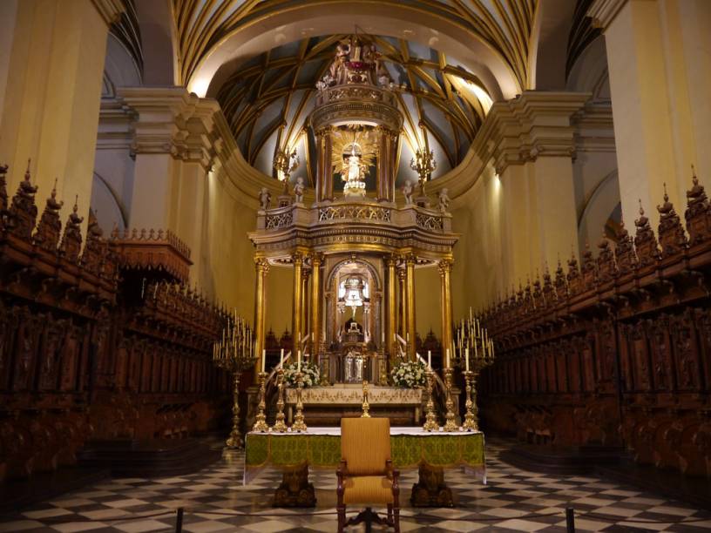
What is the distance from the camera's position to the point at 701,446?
6.20 metres

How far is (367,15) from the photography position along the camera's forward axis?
15.3 metres

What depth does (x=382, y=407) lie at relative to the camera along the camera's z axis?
11.4 m

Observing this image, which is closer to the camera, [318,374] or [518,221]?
[318,374]

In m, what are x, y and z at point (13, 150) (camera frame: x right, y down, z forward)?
(-4.10, -1.39, 7.50)

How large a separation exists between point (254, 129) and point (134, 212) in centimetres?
751

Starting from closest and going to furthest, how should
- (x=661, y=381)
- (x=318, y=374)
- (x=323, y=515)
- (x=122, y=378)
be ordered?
1. (x=323, y=515)
2. (x=661, y=381)
3. (x=122, y=378)
4. (x=318, y=374)

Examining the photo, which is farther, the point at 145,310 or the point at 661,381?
the point at 145,310

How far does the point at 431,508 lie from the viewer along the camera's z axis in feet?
18.6

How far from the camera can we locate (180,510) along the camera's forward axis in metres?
3.71

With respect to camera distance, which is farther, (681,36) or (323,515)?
(681,36)

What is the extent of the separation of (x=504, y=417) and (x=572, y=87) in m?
8.05

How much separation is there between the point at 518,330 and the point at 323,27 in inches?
352

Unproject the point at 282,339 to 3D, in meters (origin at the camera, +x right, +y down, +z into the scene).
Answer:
(-2.07, 2.07, 17.77)

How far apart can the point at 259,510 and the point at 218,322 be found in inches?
371

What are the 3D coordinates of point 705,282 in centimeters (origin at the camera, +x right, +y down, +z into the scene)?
(361, 17, 645)

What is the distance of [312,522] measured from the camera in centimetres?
504

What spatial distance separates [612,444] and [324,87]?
1008 cm

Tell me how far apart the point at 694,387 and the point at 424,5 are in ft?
37.9

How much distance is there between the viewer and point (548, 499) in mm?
6004

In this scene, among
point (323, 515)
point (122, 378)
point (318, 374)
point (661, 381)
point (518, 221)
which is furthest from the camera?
point (518, 221)

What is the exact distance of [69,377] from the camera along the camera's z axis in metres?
7.71

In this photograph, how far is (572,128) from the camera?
13789 mm
